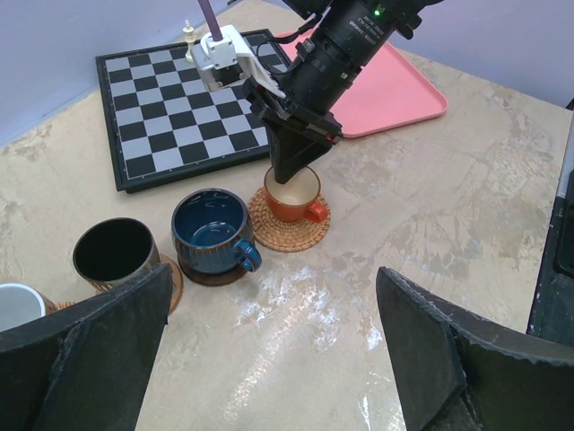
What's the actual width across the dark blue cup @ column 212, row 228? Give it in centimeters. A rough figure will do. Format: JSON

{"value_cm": 8}

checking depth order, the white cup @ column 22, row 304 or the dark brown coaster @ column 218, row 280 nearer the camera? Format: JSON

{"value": "white cup"}

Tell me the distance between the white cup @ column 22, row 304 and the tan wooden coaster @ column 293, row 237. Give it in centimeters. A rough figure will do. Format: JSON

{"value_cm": 27}

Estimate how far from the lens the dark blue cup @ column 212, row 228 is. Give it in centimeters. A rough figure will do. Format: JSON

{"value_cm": 41}

